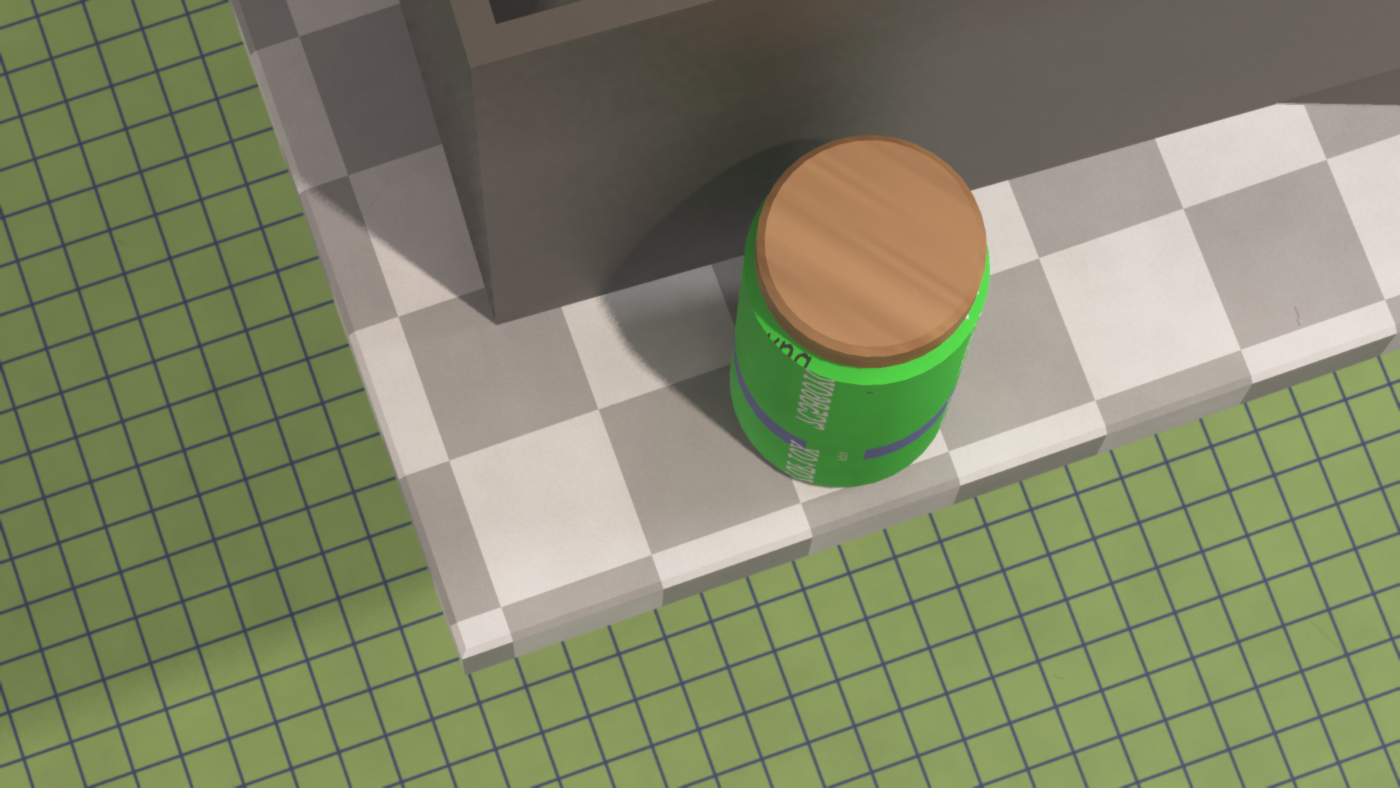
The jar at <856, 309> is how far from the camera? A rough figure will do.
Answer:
~1.0 metres.
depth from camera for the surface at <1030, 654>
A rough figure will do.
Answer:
~2.0 metres.
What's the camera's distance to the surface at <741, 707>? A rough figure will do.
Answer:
~2.0 metres.
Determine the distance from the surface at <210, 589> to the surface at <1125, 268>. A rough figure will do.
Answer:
~1.0 metres.
